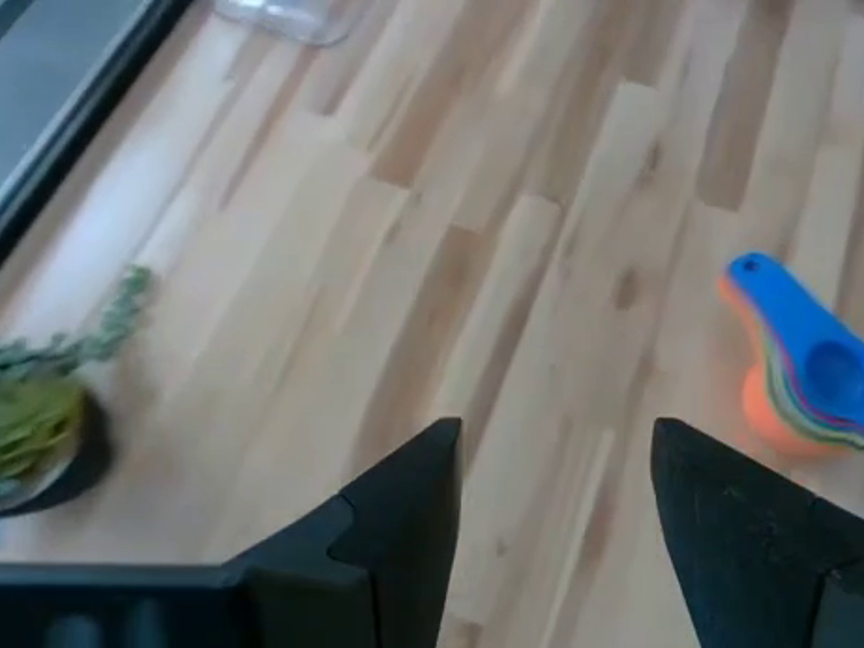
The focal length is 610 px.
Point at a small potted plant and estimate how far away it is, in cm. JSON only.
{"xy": [4, 414], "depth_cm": 35.6}
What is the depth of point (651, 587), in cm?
40.2
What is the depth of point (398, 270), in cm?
47.9
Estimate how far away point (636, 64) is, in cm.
55.5
